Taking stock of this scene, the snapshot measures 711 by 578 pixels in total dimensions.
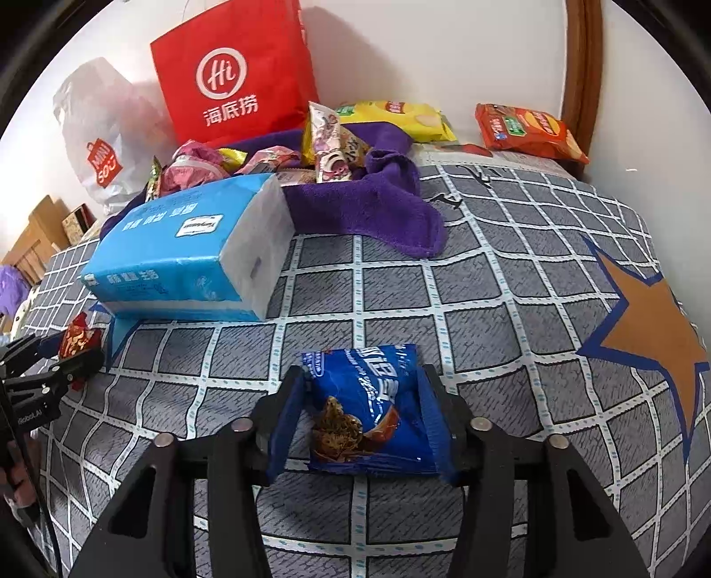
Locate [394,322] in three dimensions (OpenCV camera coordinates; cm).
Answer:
(1.7, 1.0, 14.2)

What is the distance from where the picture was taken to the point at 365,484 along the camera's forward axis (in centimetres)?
9.0

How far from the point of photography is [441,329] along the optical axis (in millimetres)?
135

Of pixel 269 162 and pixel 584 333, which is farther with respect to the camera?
pixel 269 162

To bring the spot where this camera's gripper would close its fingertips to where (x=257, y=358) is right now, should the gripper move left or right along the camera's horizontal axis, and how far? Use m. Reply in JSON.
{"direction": "left", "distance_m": 0.055}

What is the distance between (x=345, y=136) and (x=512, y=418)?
0.279 m

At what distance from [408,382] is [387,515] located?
0.180 feet

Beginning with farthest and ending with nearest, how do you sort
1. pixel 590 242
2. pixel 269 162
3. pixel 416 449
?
pixel 269 162 → pixel 590 242 → pixel 416 449

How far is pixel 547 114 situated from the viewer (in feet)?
1.014

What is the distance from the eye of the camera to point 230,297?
12.7cm

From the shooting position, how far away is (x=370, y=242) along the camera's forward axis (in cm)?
18.7

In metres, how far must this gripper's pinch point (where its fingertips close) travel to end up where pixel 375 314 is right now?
0.035

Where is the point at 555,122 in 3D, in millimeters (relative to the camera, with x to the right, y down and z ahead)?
(328, -305, 297)

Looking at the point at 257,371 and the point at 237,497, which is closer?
the point at 237,497

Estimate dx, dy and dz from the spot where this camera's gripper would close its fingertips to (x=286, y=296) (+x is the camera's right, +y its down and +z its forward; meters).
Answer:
(-0.046, -0.040, 0.032)

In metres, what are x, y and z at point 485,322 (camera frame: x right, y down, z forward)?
(0.066, 0.010, 0.134)

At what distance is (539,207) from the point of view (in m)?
0.204

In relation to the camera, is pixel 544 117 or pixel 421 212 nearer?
pixel 421 212

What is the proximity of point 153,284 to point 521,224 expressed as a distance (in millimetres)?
259

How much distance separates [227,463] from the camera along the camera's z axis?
0.181ft

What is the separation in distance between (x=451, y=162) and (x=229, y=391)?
313 millimetres

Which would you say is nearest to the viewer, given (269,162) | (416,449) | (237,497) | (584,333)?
(237,497)

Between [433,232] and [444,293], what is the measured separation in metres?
0.048

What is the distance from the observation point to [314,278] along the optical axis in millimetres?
168

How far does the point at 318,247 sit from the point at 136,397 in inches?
6.30

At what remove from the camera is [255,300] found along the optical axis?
0.140 m

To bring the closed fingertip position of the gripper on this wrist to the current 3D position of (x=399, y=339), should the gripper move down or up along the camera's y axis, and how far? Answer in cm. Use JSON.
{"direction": "up", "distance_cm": 1.9}
